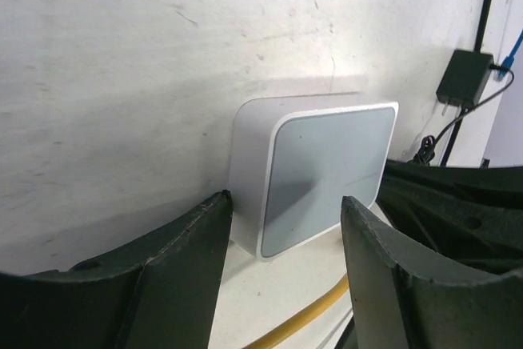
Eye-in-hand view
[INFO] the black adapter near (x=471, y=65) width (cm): 3.7
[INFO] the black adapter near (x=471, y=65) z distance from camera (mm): 308
